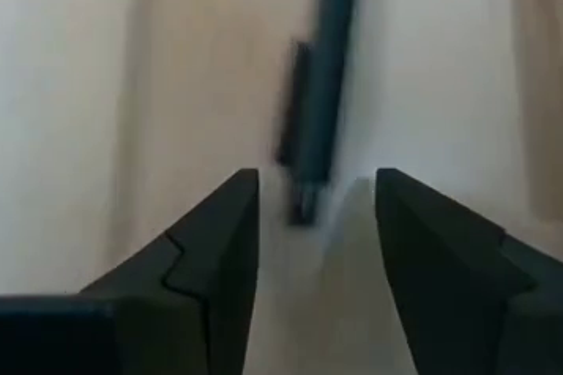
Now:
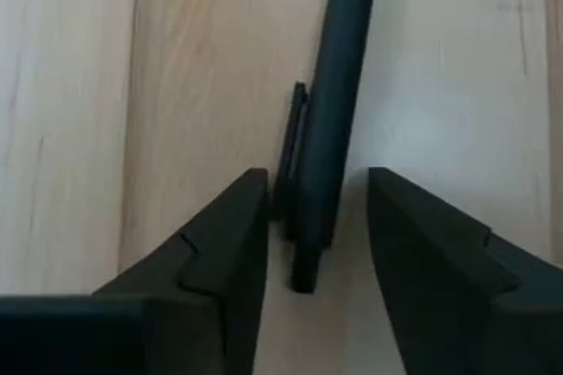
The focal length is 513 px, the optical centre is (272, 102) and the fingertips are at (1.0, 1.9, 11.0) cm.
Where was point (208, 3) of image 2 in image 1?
out of view
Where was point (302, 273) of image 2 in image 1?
[298, 207]
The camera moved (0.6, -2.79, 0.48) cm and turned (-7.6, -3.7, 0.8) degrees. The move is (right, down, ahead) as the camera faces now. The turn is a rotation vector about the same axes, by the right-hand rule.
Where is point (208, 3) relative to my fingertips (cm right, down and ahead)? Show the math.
Same point in image 1: out of view, so can't triangulate
Estimated depth: about 11.4 cm
Right of the camera = (x - centre x) * depth / focal length = (208 - 272) * 11.4 / 513 = -1.4 cm
Down from the camera = (y - centre y) * depth / focal length = (3 - 102) * 11.4 / 513 = -2.2 cm
Offset = (right, down, depth) - fingertips = (-1.4, -2.2, 11.4) - (1.0, 1.9, 11.0) = (-2.4, -4.1, 0.4) cm
Would closing now pinch that exact spot? no
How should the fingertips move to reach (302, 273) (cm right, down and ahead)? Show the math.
Same point in image 1: (298, 207)
Lens distortion: small
Corrected for the turn = (298, 207) rotated by (7.6, 3.7, -0.8) degrees = (332, 137)
Parallax in y = 137 - 273 = -136 px
Pixels from centre = 137 - 102 = 35 px
Depth = (focal length * move down - pixels from centre * move ahead) / parallax = (513 * (-2.79) - 35 * 0.48) / (-136) = (-1431.27 - 16.8) / (-136) = -1448.07 / (-136) = 10.6 cm
Right of the camera = (x - centre x) * depth / focal length = (302 - 272) * 10.6 / 513 = 0.6 cm
Down from the camera = (y - centre y) * depth / focal length = (273 - 102) * 10.6 / 513 = 3.5 cm
Offset = (right, down, depth) - fingertips = (0.6, 3.5, 10.6) - (1.0, 1.9, 11.0) = (-0.4, 1.6, -0.4) cm
Would closing now pinch that exact spot? maybe
